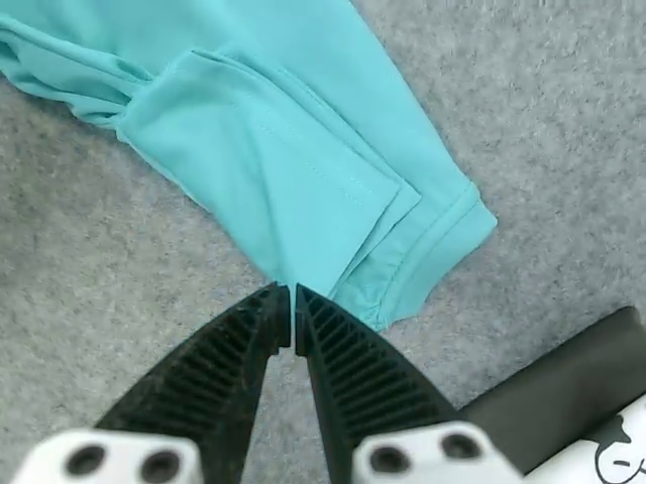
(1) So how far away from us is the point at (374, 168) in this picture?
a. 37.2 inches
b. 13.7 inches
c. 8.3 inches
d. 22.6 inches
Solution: c
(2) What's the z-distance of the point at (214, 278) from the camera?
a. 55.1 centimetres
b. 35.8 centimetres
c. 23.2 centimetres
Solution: c
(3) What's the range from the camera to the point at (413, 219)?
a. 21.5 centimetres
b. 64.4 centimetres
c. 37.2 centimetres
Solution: a
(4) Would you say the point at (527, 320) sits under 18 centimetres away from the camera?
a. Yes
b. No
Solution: b
